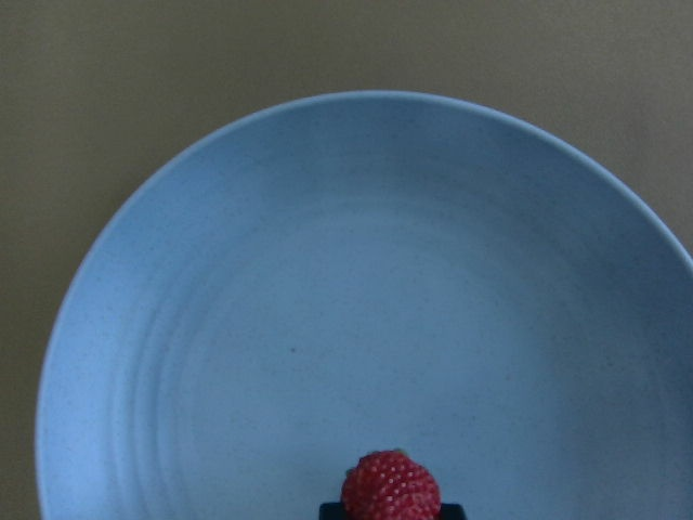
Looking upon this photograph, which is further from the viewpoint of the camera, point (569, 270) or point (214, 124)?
point (214, 124)

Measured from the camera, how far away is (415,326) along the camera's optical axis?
0.579ft

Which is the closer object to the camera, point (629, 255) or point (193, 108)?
point (629, 255)

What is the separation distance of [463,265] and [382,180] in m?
0.04

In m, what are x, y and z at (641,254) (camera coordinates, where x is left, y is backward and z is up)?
(-0.090, -0.153, 0.001)

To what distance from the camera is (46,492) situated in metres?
0.17

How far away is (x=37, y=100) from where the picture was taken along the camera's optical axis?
217mm

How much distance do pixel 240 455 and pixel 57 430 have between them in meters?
0.06

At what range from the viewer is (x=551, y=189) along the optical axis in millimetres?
161

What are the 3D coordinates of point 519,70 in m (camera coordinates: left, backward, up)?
(-0.062, -0.181, 0.068)

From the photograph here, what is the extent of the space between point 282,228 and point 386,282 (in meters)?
0.04

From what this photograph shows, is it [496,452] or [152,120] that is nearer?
[496,452]

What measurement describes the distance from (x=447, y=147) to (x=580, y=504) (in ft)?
0.41

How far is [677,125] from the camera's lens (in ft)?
0.56

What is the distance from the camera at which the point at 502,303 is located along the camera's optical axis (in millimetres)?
173

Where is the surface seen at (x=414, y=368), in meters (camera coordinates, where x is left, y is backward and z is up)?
(-0.023, -0.176, -0.039)

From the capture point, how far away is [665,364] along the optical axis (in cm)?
15.3

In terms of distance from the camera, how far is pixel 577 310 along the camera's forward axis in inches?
6.57

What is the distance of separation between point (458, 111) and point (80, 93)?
0.16 meters

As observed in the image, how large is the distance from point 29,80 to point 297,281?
0.15 m

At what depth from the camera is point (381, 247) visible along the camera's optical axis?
18.1 centimetres
